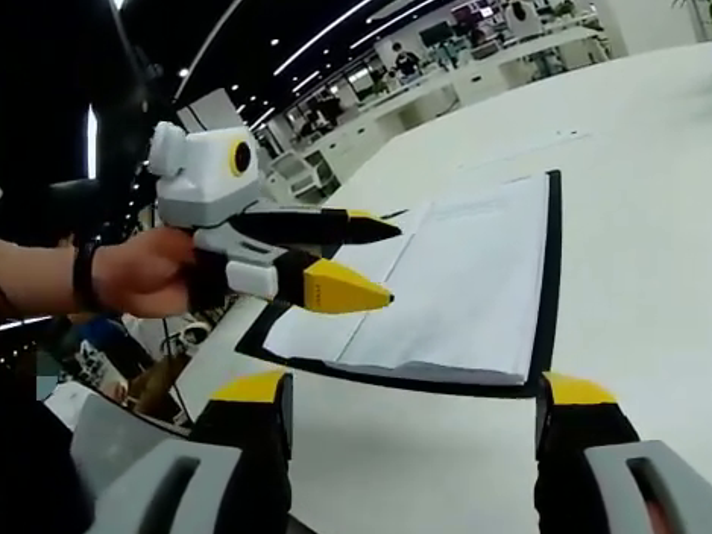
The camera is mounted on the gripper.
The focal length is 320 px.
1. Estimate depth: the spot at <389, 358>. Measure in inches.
10.9 inches
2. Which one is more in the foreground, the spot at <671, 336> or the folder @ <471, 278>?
the spot at <671, 336>
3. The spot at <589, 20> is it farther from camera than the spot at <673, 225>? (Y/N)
Y
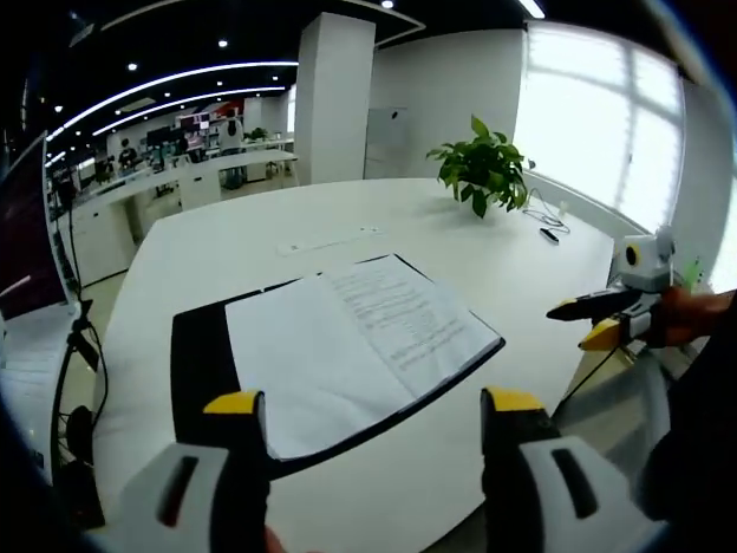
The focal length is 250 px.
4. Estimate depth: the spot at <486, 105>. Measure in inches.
77.2 inches
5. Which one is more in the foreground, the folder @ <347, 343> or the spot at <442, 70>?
the folder @ <347, 343>
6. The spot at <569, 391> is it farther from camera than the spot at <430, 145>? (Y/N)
N
